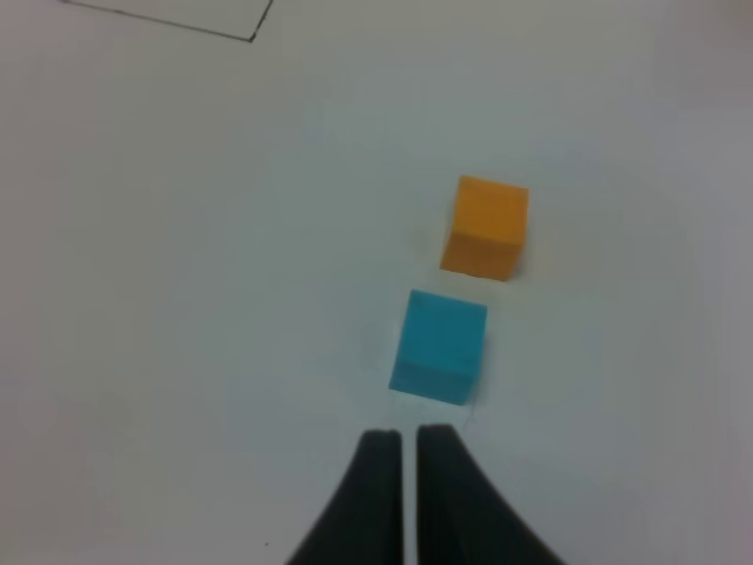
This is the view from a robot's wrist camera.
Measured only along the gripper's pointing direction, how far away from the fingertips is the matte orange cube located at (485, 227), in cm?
26.8
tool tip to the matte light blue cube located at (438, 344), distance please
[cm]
22.9
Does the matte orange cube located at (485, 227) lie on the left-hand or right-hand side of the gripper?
right
